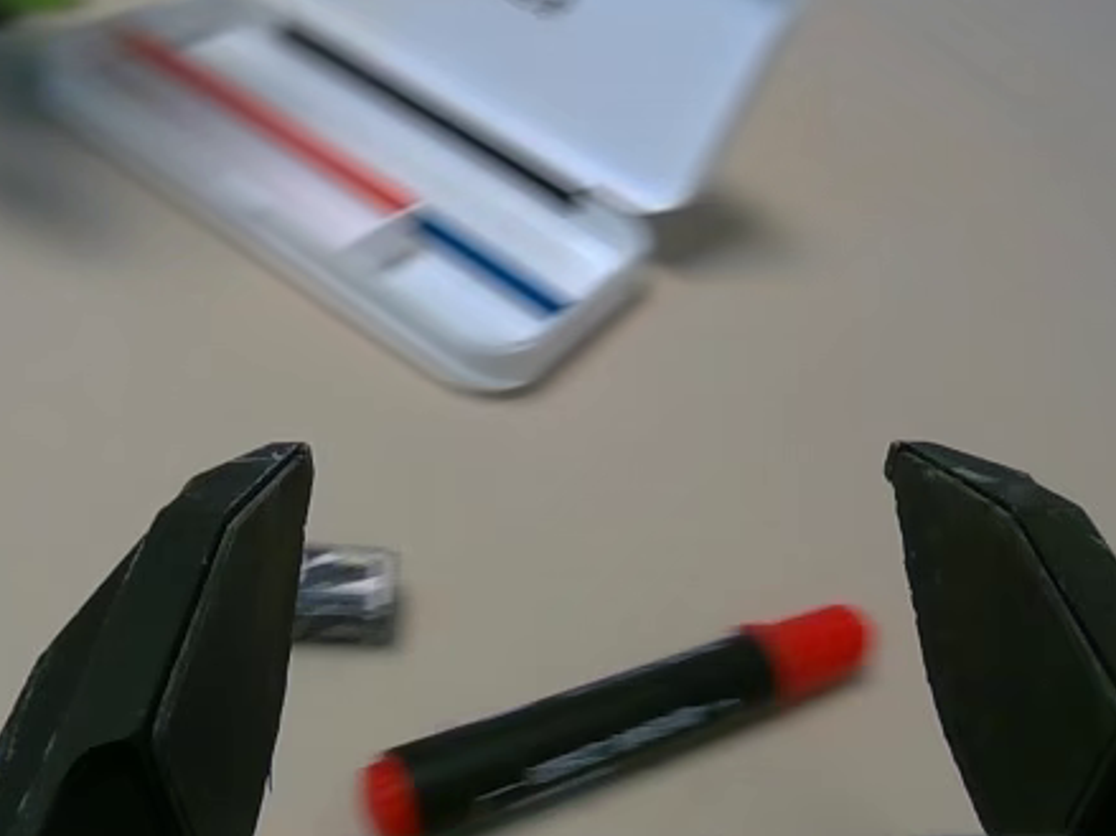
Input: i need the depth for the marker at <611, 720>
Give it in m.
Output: Depth: 0.19 m.
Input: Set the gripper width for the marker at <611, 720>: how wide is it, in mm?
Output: That'd be about 16 mm.
